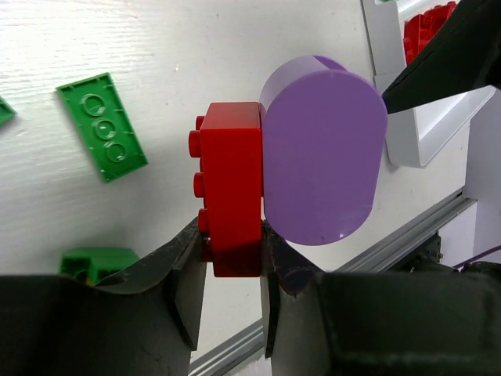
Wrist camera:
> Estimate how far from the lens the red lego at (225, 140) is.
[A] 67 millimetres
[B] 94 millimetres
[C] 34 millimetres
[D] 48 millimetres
B
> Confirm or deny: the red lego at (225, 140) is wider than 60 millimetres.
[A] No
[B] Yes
A
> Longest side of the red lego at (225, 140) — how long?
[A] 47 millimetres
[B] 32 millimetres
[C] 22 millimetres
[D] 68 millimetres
D
